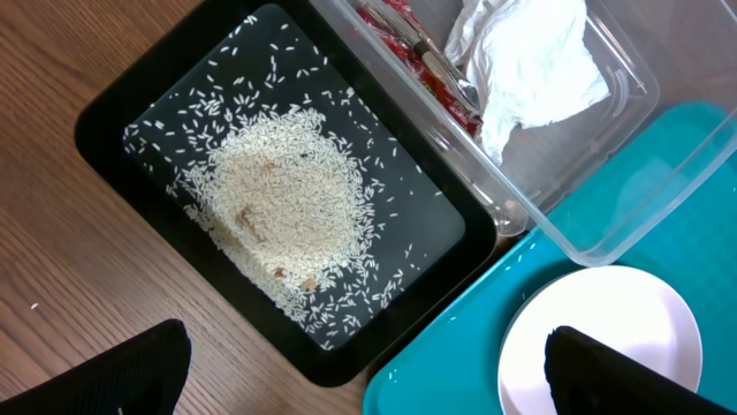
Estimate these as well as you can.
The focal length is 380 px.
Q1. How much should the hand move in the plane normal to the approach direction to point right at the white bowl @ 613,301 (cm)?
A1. Shift 22.0cm right and 15.0cm down.

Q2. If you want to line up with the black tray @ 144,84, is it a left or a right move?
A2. I'm going with left.

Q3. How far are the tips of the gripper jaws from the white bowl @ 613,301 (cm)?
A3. 32.9cm.

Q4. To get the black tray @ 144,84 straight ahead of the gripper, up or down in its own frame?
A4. Go up.

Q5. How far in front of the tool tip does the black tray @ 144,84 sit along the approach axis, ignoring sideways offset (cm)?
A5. About 21.2cm.

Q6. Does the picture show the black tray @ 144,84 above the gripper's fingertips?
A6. Yes.

